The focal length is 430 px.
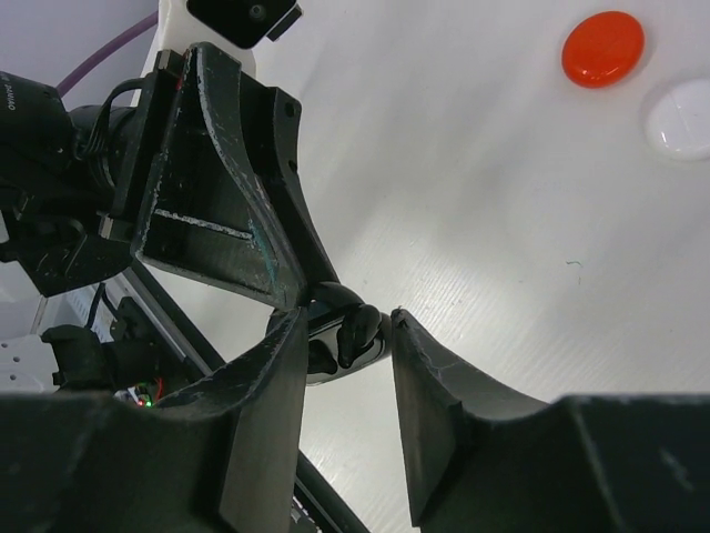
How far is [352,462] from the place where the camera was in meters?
0.418

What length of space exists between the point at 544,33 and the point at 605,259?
175mm

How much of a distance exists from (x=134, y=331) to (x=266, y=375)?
58.0cm

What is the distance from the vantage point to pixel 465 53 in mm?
357

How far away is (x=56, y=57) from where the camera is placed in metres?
0.569

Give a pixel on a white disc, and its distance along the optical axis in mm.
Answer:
[679, 120], 268 mm

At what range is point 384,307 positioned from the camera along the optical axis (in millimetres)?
399

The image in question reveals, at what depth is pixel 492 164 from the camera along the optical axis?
345mm

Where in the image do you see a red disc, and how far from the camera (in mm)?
(602, 48), 289 mm

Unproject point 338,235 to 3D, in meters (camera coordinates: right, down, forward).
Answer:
(-0.016, -0.031, 0.425)

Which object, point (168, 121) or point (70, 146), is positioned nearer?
point (168, 121)

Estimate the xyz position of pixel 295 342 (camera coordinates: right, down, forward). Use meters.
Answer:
(-0.016, 0.020, 0.116)

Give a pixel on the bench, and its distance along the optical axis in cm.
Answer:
(477, 221), 35.2 cm

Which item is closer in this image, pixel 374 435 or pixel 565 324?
pixel 565 324

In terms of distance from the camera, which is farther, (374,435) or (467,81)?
(374,435)

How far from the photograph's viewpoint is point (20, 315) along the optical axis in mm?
751

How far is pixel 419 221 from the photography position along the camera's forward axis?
379mm

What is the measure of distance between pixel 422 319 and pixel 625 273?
15.7 centimetres

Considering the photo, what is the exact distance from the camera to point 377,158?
40.2cm

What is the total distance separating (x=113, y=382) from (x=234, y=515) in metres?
0.519
